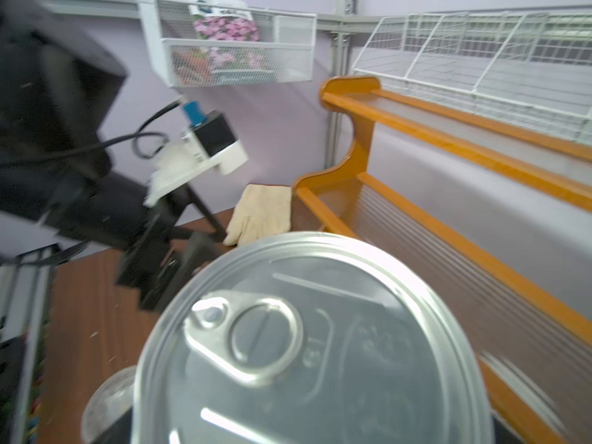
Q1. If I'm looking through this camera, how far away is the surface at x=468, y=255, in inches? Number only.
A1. 11.5

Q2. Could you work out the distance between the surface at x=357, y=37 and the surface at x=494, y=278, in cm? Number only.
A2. 62.3

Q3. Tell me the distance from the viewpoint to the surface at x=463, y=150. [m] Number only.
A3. 0.192

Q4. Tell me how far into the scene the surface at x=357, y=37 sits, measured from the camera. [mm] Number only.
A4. 628

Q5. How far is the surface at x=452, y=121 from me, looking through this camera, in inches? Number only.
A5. 10.3

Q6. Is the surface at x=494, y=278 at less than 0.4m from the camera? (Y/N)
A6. Y

